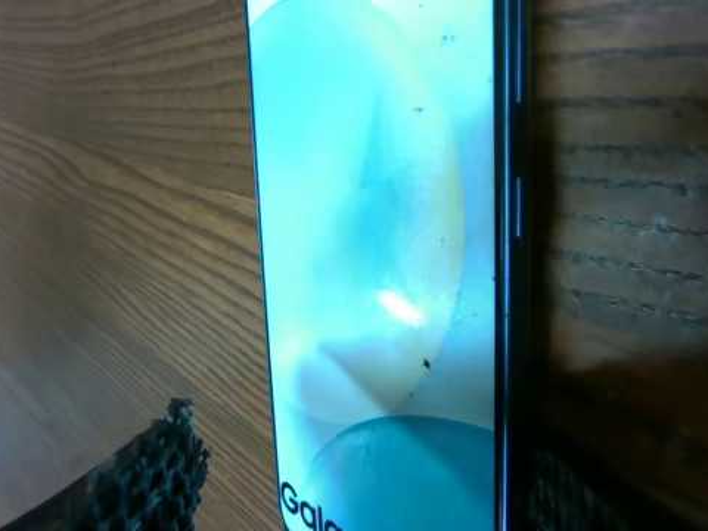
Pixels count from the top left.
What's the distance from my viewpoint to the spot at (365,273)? approximately 107 mm
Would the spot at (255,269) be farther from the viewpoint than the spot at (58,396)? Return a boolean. false
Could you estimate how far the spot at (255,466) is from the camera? approximately 159 mm
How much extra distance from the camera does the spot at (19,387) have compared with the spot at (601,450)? approximately 220 mm
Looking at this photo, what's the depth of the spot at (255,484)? approximately 161 mm
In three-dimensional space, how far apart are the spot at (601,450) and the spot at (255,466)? approximately 111 mm
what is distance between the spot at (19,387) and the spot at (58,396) approximately 64 mm
